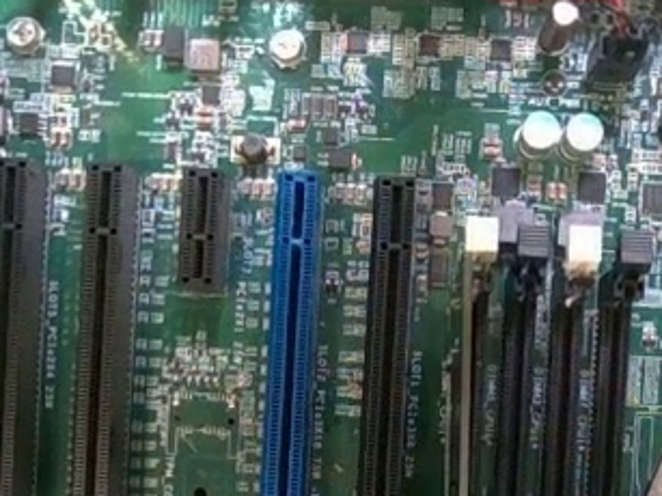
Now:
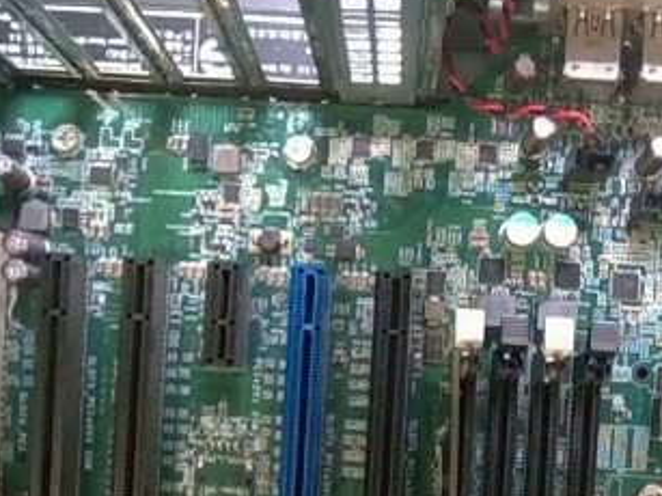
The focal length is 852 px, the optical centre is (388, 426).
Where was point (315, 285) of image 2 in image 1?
[305, 194]
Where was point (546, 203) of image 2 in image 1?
[567, 105]
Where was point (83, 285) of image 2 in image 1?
[43, 199]
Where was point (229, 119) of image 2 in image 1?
[208, 12]
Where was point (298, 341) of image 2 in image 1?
[286, 258]
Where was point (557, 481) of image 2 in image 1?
[580, 420]
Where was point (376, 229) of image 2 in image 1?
[374, 136]
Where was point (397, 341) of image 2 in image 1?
[399, 258]
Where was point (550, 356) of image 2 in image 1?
[574, 273]
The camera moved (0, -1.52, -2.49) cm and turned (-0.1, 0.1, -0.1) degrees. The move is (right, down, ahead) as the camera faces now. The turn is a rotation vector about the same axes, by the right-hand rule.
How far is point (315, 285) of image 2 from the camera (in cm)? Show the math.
Match in image 1: (305, 194)
Lens distortion: small
Corrected for the turn = (305, 194) rotated by (0.1, -0.1, 0.1) degrees = (304, 192)
Disparity in y = 192 − 285 = -93 px
Pixels from centre = 192 − 426 = -234 px
Depth = (focal length × move down − pixels from centre × move ahead) / disparity = (852 × (-1.52) − (-234) × (-2.49)) / (-93) = (-1295.04 − 582.66) / (-93) = -1877.7 / (-93) = 20.2 cm
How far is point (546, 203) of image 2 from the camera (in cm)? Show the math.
Match in image 1: (567, 105)
Lens distortion: small
Corrected for the turn = (567, 105) rotated by (0.1, -0.1, 0.1) degrees = (566, 104)
Disparity in y = 104 − 203 = -99 px
Pixels from centre = 104 − 426 = -322 px
Depth = (focal length × move down − pixels from centre × move ahead) / disparity = (852 × (-1.52) − (-322) × (-2.49)) / (-99) = (-1295.04 − 801.78) / (-99) = -2096.82 / (-99) = 21.2 cm
